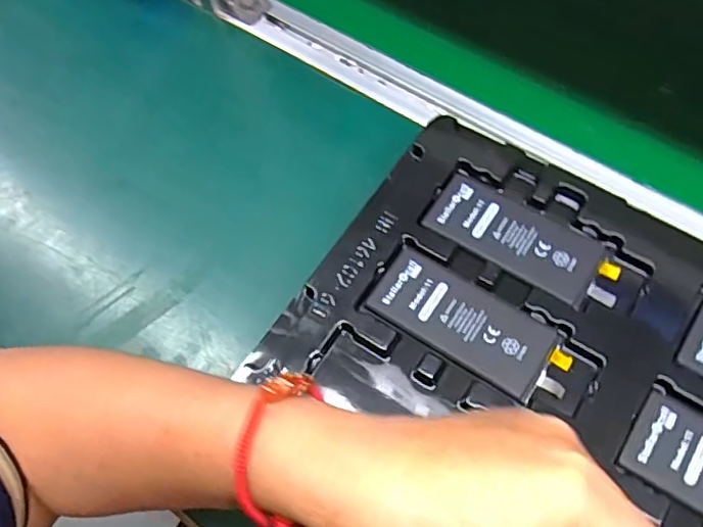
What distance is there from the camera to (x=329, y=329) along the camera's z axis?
33.2cm

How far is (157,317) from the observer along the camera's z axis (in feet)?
1.292

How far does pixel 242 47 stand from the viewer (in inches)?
19.72

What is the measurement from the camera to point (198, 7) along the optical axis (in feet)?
1.691

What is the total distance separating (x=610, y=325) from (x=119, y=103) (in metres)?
0.387

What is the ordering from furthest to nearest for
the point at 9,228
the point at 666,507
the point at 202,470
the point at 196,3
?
1. the point at 196,3
2. the point at 9,228
3. the point at 666,507
4. the point at 202,470

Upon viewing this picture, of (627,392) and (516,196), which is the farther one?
(516,196)

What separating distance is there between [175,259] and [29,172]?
13.8cm

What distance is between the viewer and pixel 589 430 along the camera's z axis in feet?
0.980

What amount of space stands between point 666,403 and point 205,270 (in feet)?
0.932

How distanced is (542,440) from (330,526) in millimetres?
74

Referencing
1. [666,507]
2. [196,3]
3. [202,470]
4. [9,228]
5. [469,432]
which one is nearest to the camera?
[469,432]

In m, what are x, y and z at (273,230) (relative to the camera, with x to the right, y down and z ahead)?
(-0.054, -0.023, 0.421)

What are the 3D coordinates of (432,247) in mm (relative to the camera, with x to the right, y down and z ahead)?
(46, -9, 348)

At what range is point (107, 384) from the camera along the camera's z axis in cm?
26.4

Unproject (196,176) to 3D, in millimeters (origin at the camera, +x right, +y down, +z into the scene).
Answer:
(-112, -63, 442)

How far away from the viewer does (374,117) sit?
0.457 meters

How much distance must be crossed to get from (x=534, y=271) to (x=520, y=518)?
0.581ft

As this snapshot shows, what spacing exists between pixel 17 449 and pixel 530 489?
215mm

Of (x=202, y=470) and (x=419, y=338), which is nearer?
(x=202, y=470)

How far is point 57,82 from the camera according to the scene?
0.491 meters

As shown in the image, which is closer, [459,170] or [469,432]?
[469,432]

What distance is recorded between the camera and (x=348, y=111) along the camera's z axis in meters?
0.460
